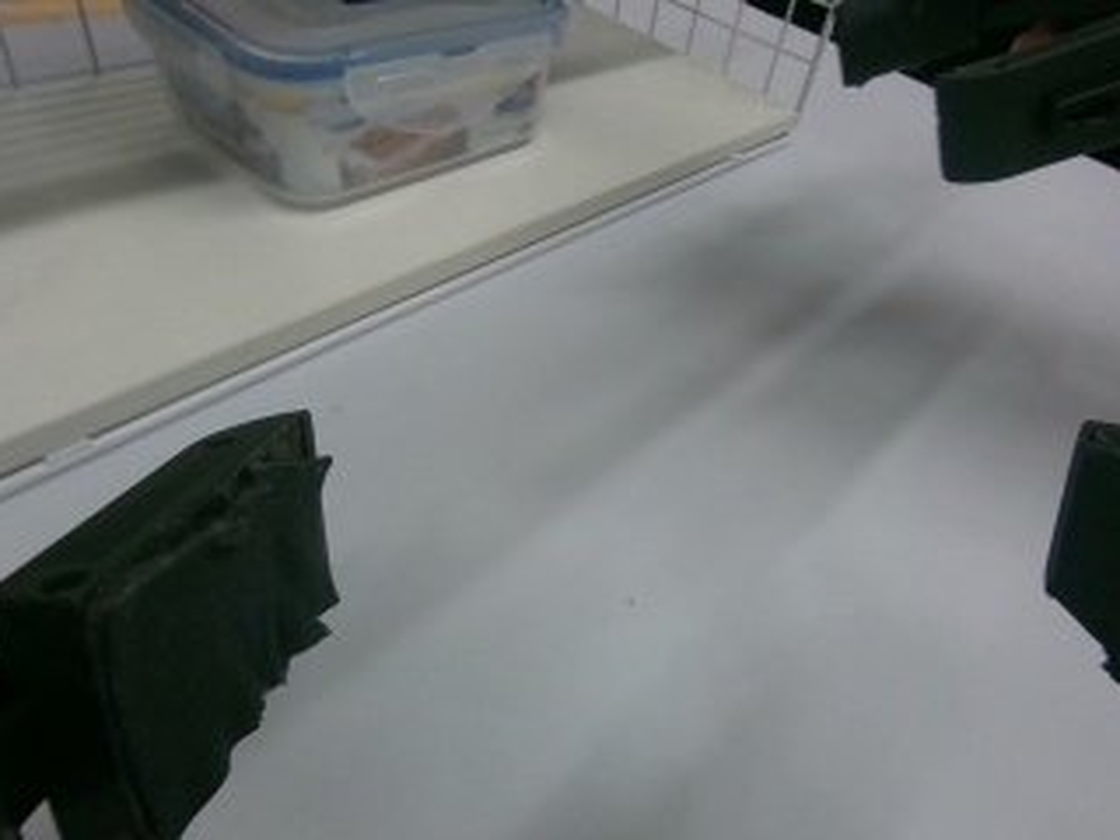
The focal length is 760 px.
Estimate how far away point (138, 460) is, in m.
0.183
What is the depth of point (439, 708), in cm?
15.5
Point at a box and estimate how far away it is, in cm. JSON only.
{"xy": [351, 96], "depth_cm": 21.8}
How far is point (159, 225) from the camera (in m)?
0.223
